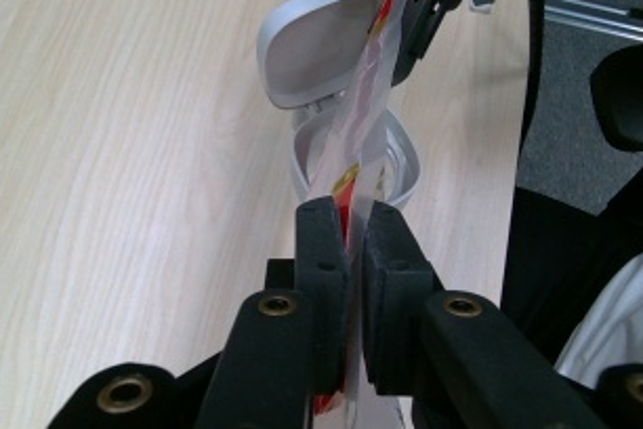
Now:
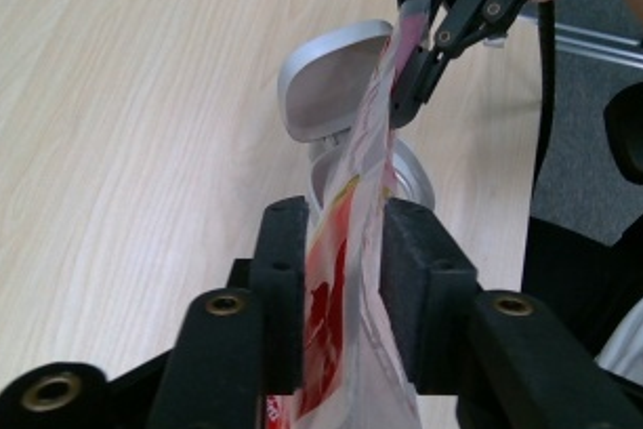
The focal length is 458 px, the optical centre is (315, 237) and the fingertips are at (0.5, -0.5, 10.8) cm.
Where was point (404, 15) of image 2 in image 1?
out of view
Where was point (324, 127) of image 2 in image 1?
[307, 93]
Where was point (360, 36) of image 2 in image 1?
out of view
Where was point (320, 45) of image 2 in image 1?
[300, 4]
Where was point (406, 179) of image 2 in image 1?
[392, 149]
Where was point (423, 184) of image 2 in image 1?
[408, 153]
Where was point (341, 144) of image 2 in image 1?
[325, 111]
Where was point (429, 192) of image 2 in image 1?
[415, 162]
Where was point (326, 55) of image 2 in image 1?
[306, 15]
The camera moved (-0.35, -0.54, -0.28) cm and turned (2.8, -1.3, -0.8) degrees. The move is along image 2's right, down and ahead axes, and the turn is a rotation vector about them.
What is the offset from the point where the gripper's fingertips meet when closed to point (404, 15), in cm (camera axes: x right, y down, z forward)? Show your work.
Same point in image 1: out of view, so can't triangulate
Depth ≈ 21.6 cm
Right of the camera = (x - centre x) * depth / focal length = (404 - 315) * 21.6 / 458 = 4.2 cm
Down from the camera = (y - centre y) * depth / focal length = (15 - 237) * 21.6 / 458 = -10.5 cm
From the fingertips = (right, down, depth) - fingertips = (4.2, -10.5, 21.6) - (0.5, -0.5, 10.8) = (3.7, -10.0, 10.8) cm
Is that point where the fingertips would close? no
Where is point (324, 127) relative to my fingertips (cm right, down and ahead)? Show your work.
Same point in image 1: (307, 93)
Lens distortion: small
Corrected for the turn = (307, 93) rotated by (-2.8, 1.3, 0.8) degrees = (319, 117)
Parallax in y = 117 - 127 = -10 px
Pixels from centre = 117 - 237 = -120 px
Depth = (focal length * move down - pixels from centre * move ahead) / parallax = (458 * (-0.54) - (-120) * (-0.28)) / (-10) = (-247.32 - 33.6) / (-10) = -280.92 / (-10) = 28.1 cm
Right of the camera = (x - centre x) * depth / focal length = (324 - 315) * 28.1 / 458 = 0.6 cm
Down from the camera = (y - centre y) * depth / focal length = (127 - 237) * 28.1 / 458 = -6.7 cm
From the fingertips = (right, down, depth) - fingertips = (0.6, -6.7, 28.1) - (0.5, -0.5, 10.8) = (0.1, -6.2, 17.3) cm
Is that point where the fingertips would close? no
